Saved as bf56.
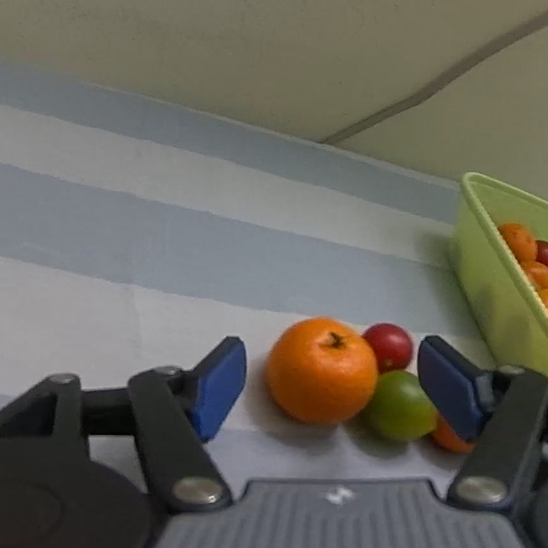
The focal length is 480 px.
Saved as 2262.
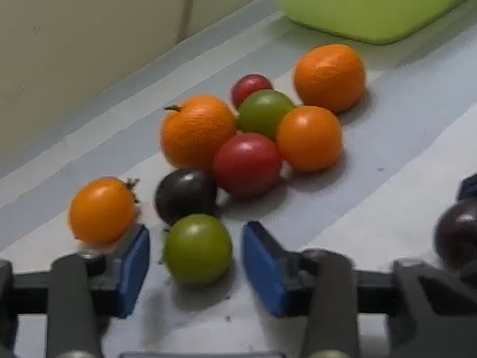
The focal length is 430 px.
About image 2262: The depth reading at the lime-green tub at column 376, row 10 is 0.235 metres.
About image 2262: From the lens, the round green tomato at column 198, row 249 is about 0.155 metres away.
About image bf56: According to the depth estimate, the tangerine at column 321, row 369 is 0.165 metres from the camera.
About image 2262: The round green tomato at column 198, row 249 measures 0.026 metres across.
